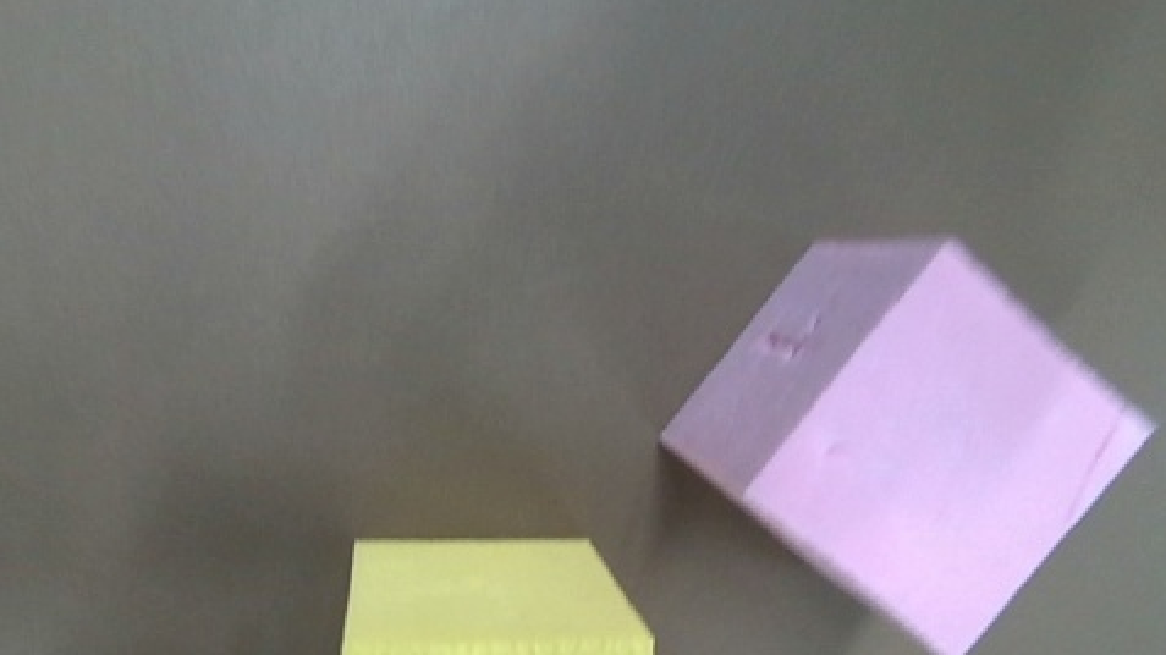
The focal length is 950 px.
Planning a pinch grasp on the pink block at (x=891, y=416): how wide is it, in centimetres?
around 8.1 centimetres
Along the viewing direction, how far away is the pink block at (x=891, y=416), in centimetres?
around 18.4 centimetres
